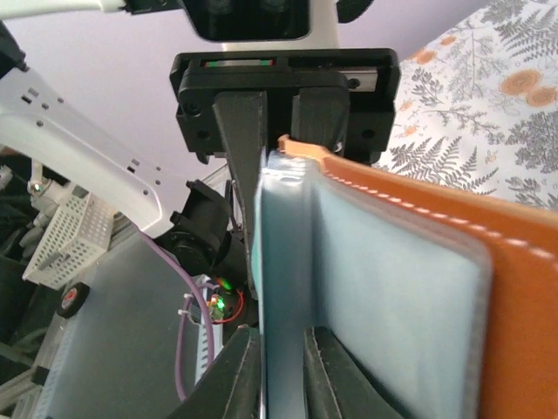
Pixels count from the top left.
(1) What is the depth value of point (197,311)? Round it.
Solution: 0.52 meters.
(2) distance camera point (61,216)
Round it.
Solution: 0.99 meters.
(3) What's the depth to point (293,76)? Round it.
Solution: 0.16 meters.
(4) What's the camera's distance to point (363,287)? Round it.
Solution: 0.08 meters.
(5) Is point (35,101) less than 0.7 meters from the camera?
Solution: Yes.
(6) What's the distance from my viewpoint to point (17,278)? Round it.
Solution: 2.04 meters.
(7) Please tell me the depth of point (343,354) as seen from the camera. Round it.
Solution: 0.07 meters.
